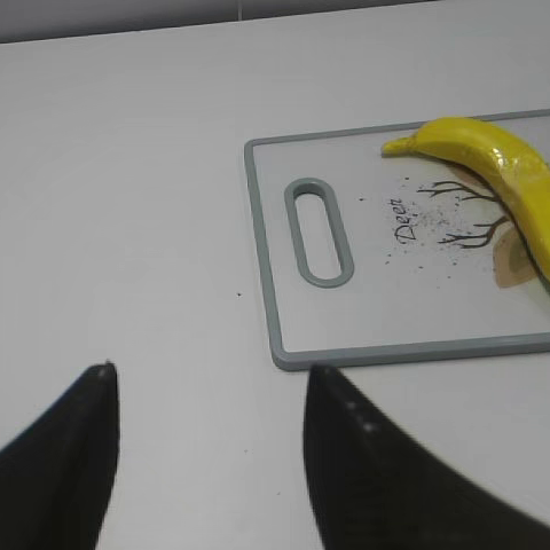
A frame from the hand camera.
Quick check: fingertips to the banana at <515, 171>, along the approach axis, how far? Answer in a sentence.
The approach-axis offset between the TCP and the banana at <515, 171> is 0.310 meters.
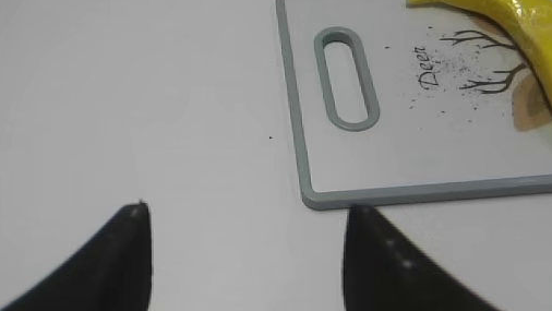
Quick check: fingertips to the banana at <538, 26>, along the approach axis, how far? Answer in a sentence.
The approach-axis offset between the TCP and the banana at <538, 26> is 0.306 meters.
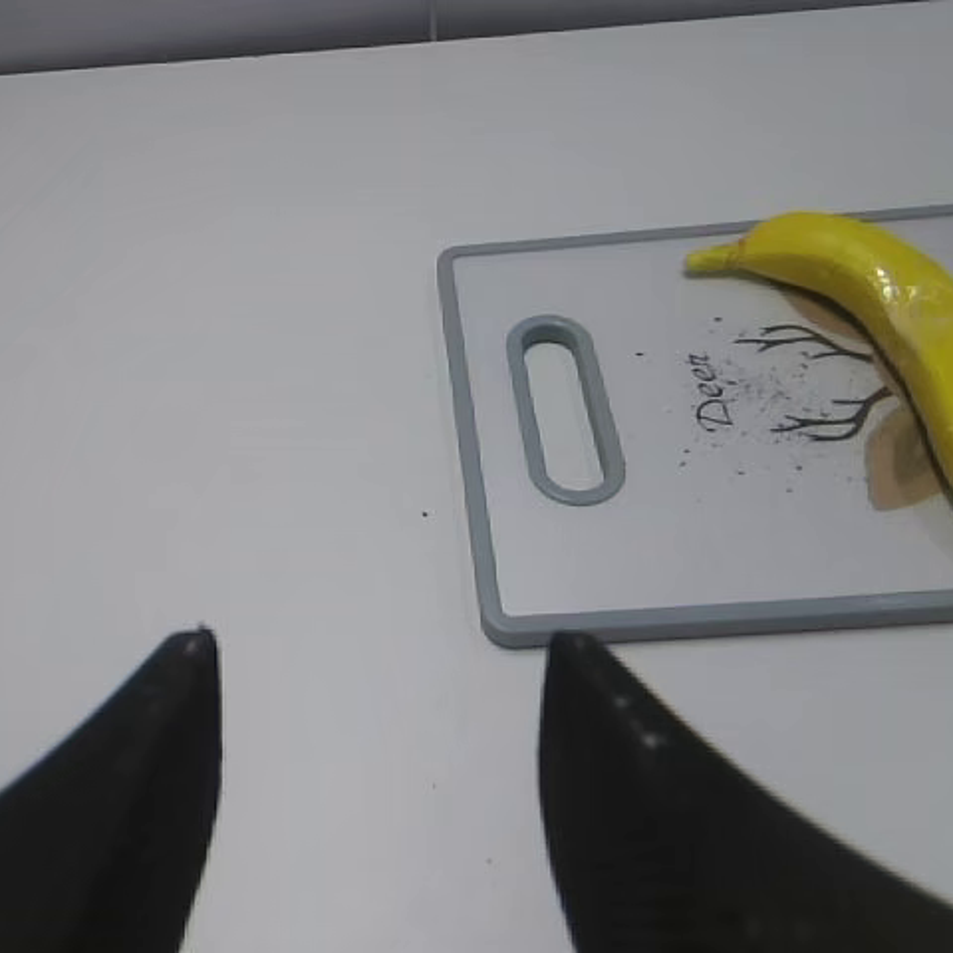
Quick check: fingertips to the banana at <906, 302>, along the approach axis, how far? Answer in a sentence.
The approach-axis offset between the TCP and the banana at <906, 302> is 0.311 meters.
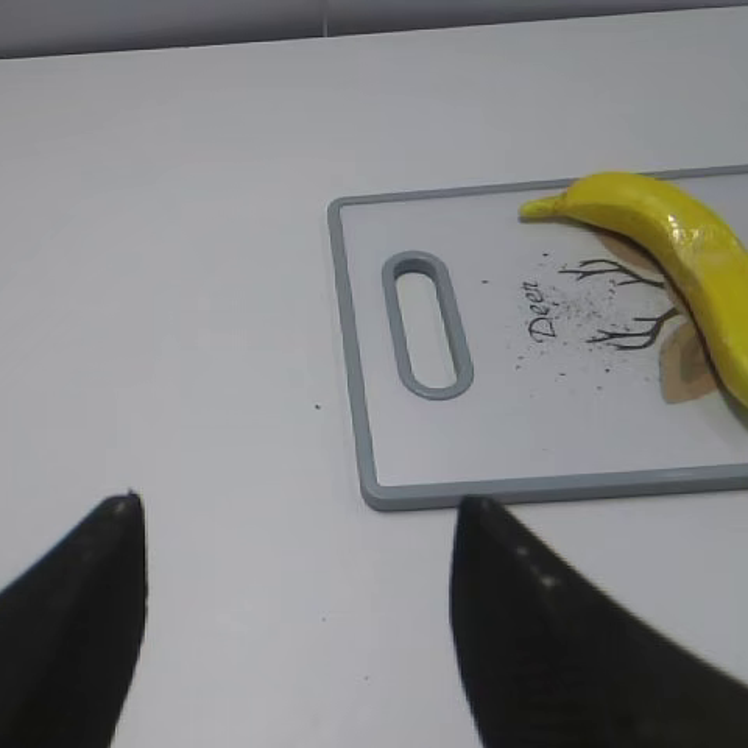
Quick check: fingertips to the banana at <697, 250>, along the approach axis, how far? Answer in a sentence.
The approach-axis offset between the TCP and the banana at <697, 250> is 0.311 meters.
